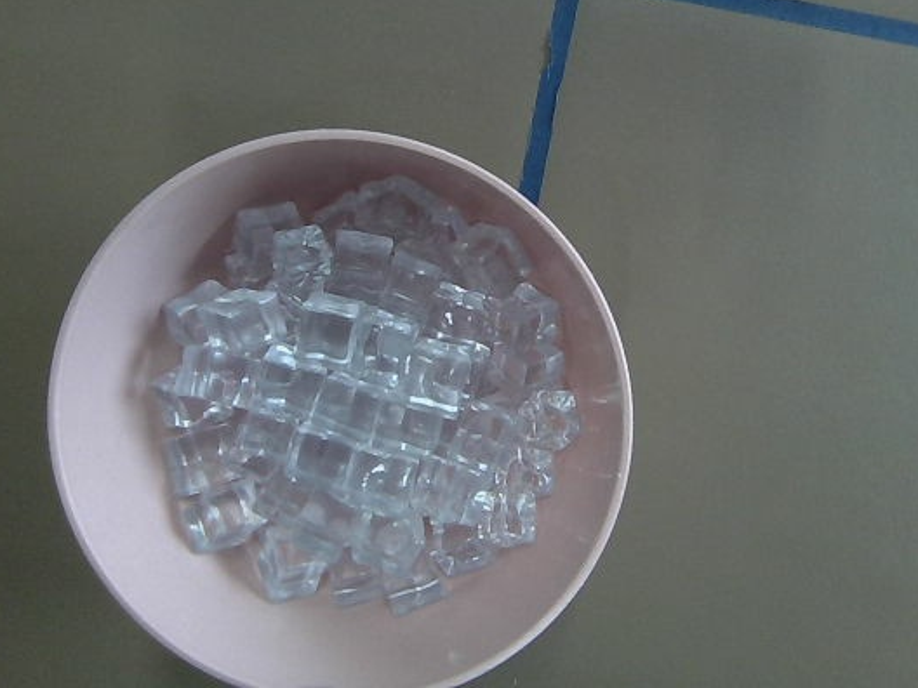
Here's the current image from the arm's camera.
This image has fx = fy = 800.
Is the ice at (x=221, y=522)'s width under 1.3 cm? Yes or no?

No.

